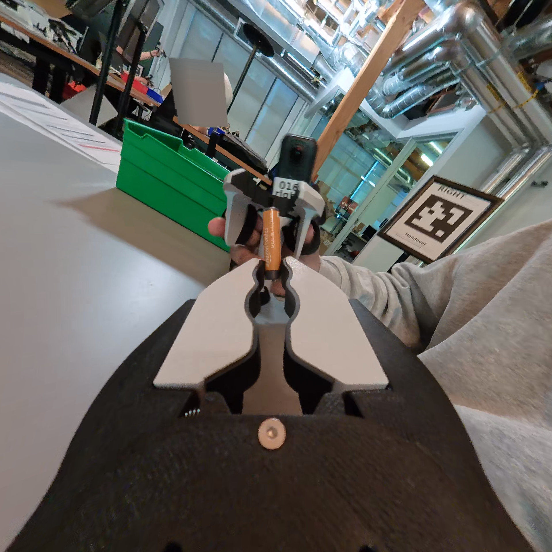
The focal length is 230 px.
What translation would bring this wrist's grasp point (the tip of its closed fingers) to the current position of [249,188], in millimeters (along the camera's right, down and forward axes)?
(-20, -61, 41)

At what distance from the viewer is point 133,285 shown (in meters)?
0.226

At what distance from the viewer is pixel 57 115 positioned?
0.500 m

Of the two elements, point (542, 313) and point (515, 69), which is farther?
point (515, 69)

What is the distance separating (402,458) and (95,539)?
0.182 feet

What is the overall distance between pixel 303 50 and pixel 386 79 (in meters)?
1.885

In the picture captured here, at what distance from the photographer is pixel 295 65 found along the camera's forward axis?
4.959 metres

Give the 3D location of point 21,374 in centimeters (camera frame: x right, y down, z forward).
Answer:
(-13.9, 5.4, 12.7)

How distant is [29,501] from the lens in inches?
3.76

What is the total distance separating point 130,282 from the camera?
0.227 m

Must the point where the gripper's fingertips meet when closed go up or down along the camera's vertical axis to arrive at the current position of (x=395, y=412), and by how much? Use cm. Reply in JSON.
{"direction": "down", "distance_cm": 4.3}

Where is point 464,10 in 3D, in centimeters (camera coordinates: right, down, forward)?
(138.2, -195.0, 170.1)

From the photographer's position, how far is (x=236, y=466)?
0.045m

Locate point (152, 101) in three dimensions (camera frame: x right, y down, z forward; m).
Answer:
(-1.809, -2.561, 3.401)

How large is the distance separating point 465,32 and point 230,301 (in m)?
2.887

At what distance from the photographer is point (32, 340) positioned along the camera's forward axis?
142 millimetres

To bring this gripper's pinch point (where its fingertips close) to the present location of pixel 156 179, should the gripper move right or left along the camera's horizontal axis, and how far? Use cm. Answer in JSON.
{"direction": "left", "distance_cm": 18.7}

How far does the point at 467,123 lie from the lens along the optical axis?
263.1cm

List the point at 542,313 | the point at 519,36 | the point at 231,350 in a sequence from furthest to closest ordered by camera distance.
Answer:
the point at 519,36
the point at 542,313
the point at 231,350

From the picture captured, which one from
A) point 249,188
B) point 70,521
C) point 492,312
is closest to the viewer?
point 70,521

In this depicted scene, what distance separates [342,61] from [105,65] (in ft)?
12.269

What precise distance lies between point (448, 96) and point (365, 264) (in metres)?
2.495

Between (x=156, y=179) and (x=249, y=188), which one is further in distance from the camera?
(x=156, y=179)

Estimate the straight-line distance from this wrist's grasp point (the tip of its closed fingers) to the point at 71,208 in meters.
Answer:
0.276

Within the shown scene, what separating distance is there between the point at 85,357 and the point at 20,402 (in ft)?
0.117

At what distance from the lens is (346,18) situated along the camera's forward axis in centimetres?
314.6

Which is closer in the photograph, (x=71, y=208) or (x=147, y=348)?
(x=147, y=348)
